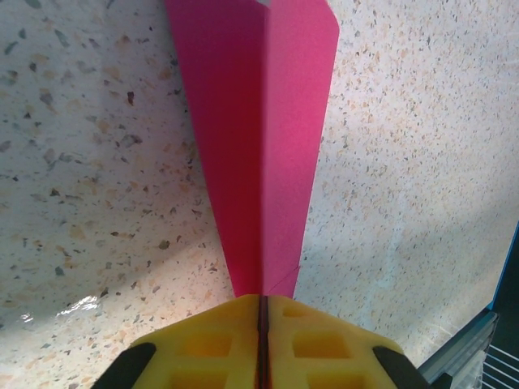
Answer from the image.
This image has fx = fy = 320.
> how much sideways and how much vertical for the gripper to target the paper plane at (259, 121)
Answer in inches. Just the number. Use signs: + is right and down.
[-0.1, -2.0]
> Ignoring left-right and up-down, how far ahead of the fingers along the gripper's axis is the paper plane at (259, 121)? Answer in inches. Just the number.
0.8
